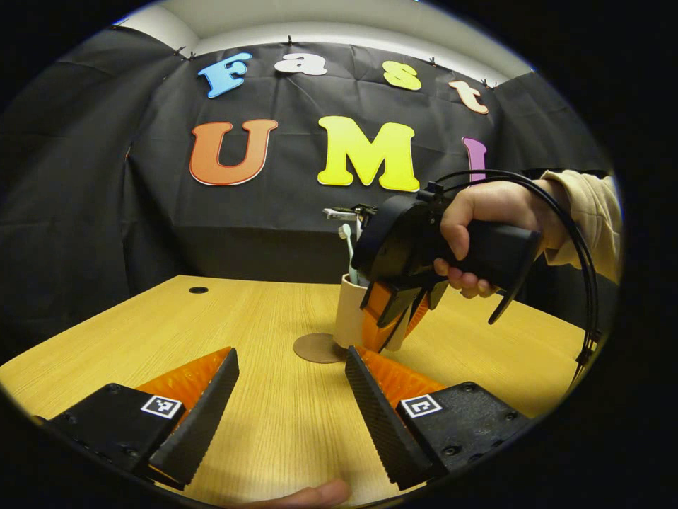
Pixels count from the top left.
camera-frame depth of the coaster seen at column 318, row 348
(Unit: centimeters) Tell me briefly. It's roughly 30.7 cm from the lens.
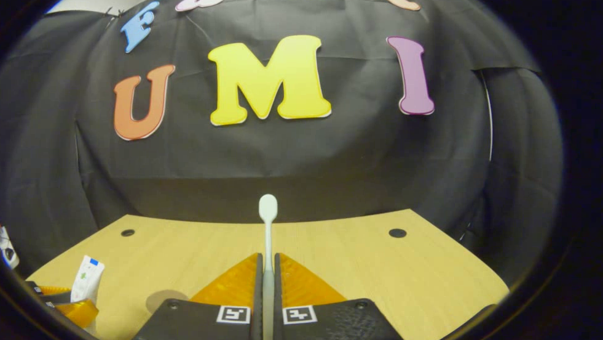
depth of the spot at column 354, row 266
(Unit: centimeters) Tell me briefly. It's roughly 38.3 cm from the lens.
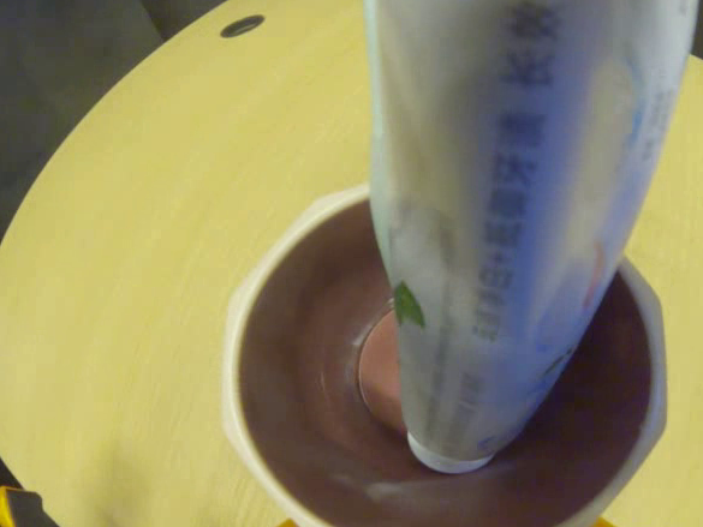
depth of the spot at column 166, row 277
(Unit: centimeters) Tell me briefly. It's roughly 21.4 cm from the lens.
